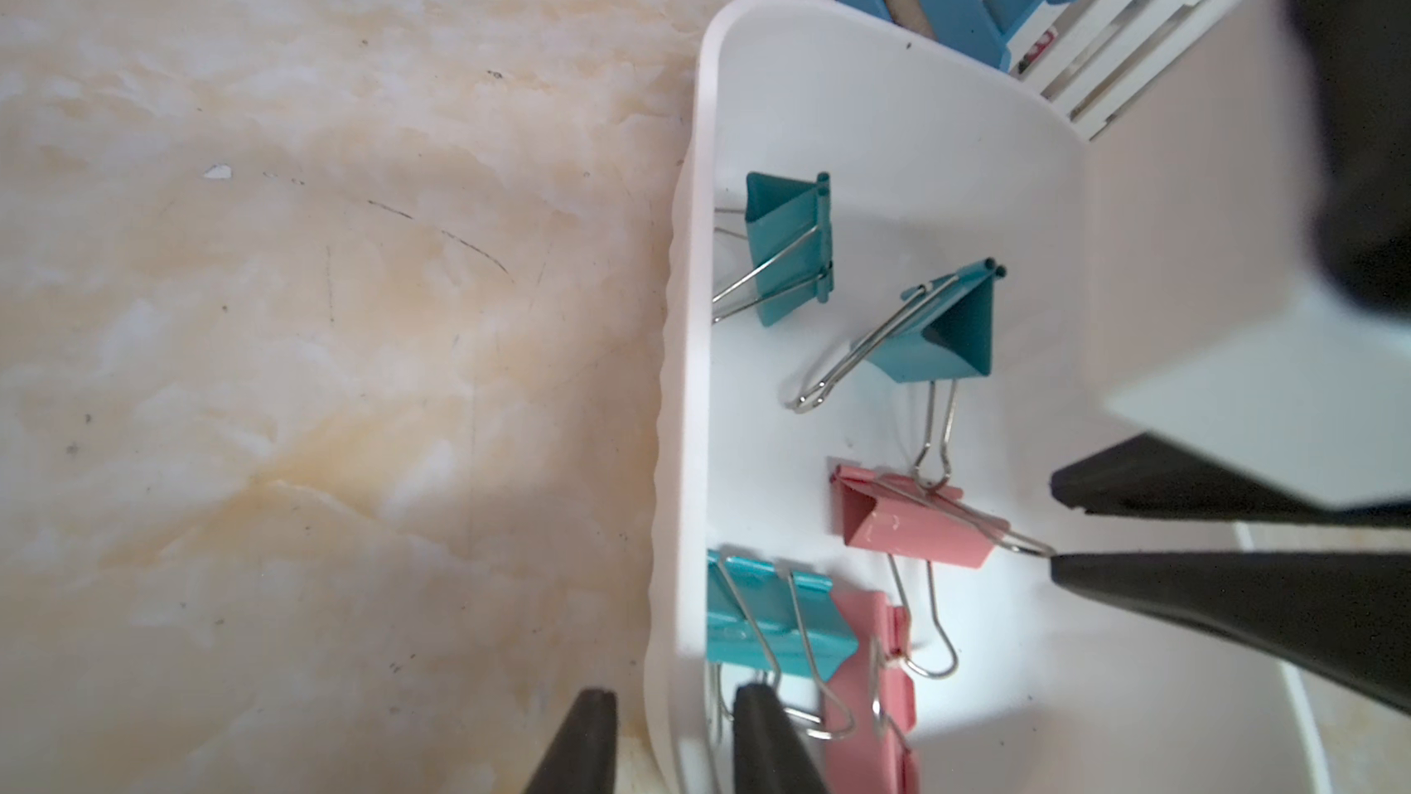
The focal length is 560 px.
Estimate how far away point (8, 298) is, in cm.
14.1
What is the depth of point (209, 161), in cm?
17.0
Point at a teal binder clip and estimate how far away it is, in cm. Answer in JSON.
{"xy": [790, 207], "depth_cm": 16.6}
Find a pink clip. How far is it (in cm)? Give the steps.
Position in the image: (889, 525)
Edges: (840, 503), (987, 534)
Span in pixels = sqrt((987 - 840)^2 + (534 - 503)^2) = 150 px
Physical span ≈ 4.7 cm
Distance = focal length * physical span / span in pixels = 560 * 4.7 / 150 = 17.5 cm
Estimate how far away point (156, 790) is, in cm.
11.6
